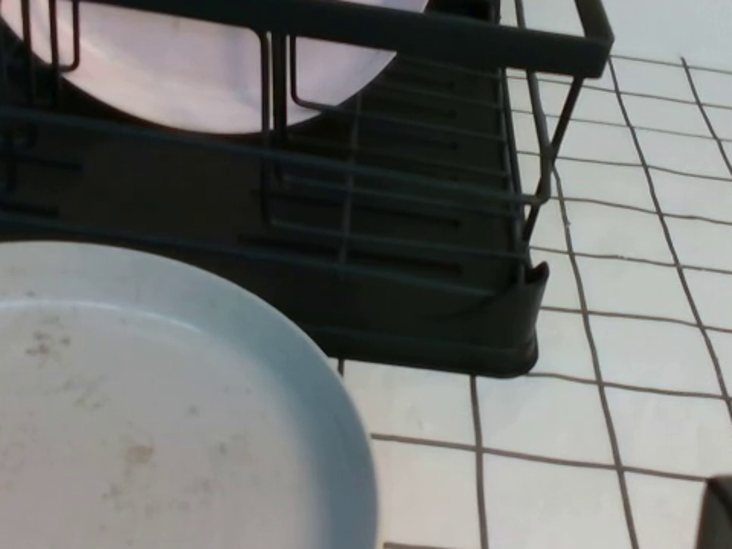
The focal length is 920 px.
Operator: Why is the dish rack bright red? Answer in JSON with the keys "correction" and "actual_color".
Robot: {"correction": "The dish rack isn't red; it is black.", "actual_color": "black"}
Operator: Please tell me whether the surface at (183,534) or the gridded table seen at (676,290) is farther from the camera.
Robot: The gridded table seen at (676,290)
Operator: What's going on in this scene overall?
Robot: A black dish rack with a pale plate in it stands on a white surface marked with dark grid lines. Another round, pale plate with some brownish marks on it is in the foreground, in front of the rack.
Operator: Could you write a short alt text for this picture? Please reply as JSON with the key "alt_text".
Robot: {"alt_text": "A pale plate with brownish marks in front of a black dish rack holding another plate, on a white surface with dark grid lines."}
